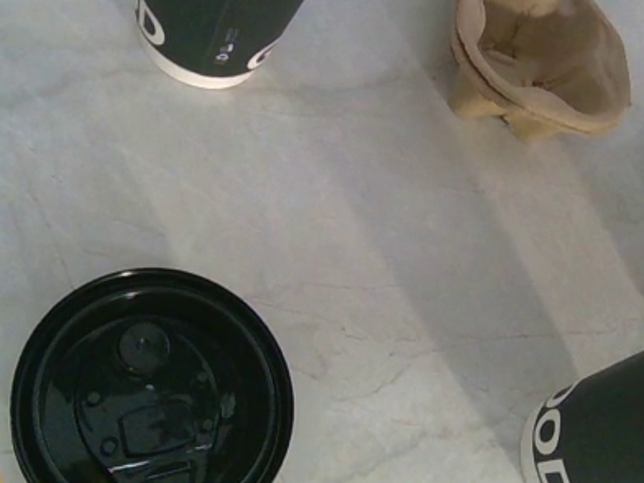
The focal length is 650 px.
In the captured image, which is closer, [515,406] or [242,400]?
[242,400]

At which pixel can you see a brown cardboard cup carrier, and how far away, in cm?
(533,20), 37.3 cm

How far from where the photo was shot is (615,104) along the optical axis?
33.9cm

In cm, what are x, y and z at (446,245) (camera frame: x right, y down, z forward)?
(6.2, 0.2, 32.1)

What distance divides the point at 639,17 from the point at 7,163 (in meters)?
0.45

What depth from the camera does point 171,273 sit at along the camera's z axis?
8.91 inches

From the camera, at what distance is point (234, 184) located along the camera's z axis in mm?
290

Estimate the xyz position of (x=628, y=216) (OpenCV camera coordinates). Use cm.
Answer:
(18.3, -1.5, 38.3)

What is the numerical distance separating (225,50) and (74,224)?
0.314ft

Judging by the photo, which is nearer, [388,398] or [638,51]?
[388,398]

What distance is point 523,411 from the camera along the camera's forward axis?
0.977ft

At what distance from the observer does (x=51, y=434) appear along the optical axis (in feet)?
0.64

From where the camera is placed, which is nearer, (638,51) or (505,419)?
(505,419)

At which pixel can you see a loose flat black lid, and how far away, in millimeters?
(151,408), 219 millimeters

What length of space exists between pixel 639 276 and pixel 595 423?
0.15 m

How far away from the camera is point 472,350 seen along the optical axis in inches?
11.85

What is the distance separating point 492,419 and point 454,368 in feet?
0.09

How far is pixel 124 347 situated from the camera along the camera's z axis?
22.1cm

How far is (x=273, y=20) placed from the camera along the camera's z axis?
0.27 metres
